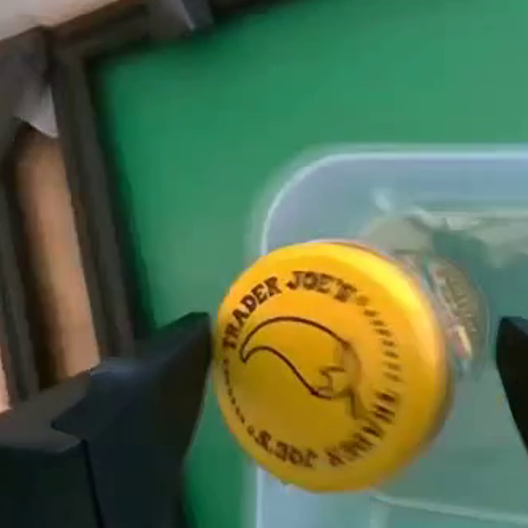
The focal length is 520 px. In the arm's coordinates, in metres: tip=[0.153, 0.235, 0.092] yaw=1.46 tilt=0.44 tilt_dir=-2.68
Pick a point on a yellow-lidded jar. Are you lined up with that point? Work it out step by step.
Yellow-lidded jar: pixel (332, 365)
Where the gripper would land: (345, 343)
Offset right in the image ≈ 0.000 m
Offset up in the image ≈ -0.002 m
Image right, in the arm's axes = (cos(yaw), sin(yaw)) = (cos(1.46), sin(1.46)) = (0.111, 0.994)
Image up, in the arm's axes = (-sin(yaw), cos(yaw)) = (-0.994, 0.111)
Move = offset right × image right + offset up × image up = 0.000 × (0.111, 0.994) + (-0.002) × (-0.994, 0.111) = (0.002, 0.000) m
New position = tip + move = (0.153, 0.235) + (0.002, 0.000) = (0.155, 0.235) m
Length of the move = √(0.002² + 0.000²) = 0.002 m
Lined up (within 0.02 m)? 0.002 < 0.02, so yes
